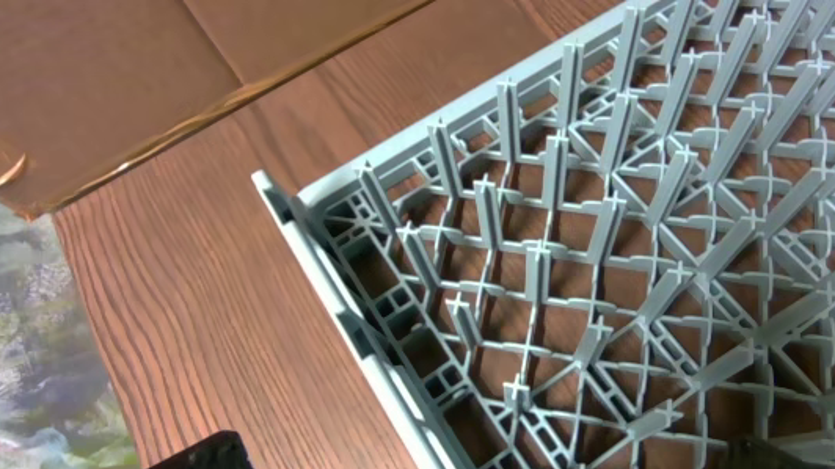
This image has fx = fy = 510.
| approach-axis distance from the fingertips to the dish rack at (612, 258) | 26 centimeters |
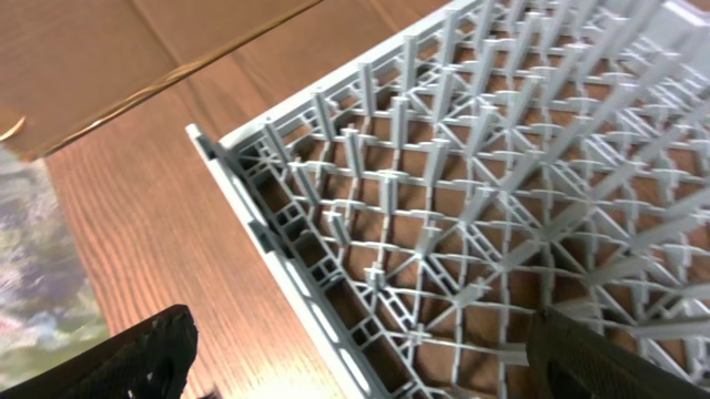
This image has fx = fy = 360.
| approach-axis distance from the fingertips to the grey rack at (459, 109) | 32 centimeters |
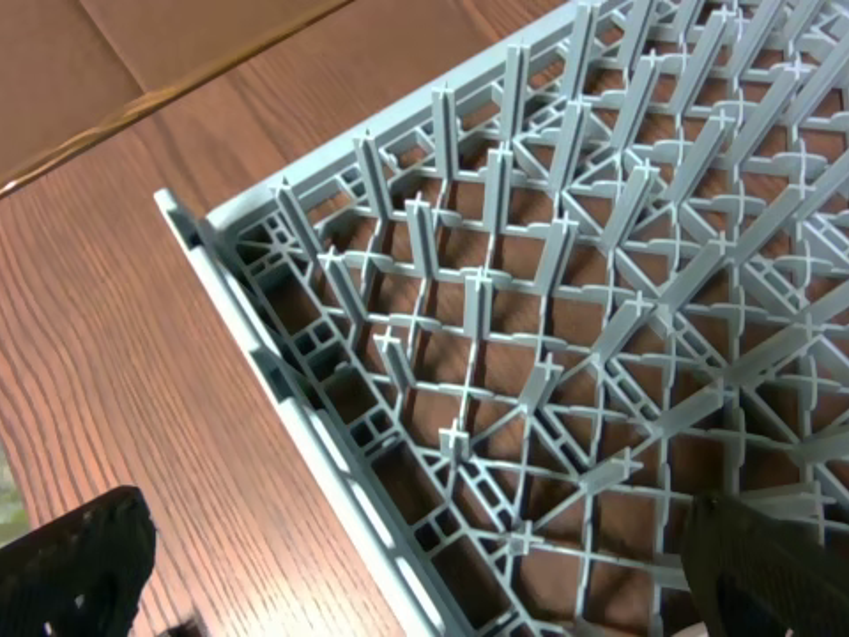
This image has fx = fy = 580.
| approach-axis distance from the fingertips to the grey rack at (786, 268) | 26 centimeters |
